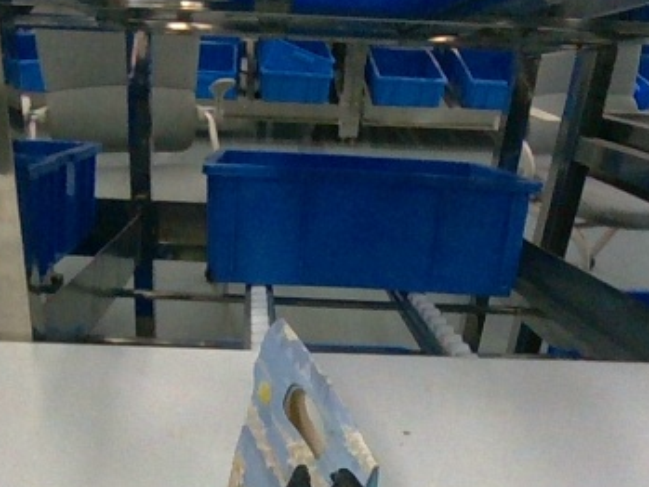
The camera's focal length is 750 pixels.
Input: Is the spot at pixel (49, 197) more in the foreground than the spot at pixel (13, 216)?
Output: no
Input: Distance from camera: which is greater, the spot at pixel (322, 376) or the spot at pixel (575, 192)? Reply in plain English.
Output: Of the spot at pixel (322, 376) and the spot at pixel (575, 192), the more distant from the viewpoint is the spot at pixel (575, 192).
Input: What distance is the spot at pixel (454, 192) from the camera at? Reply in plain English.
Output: Judging by eye, the spot at pixel (454, 192) is 1.067 metres from the camera.
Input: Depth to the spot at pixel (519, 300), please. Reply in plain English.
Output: The estimated depth of the spot at pixel (519, 300) from the camera is 1.203 metres.
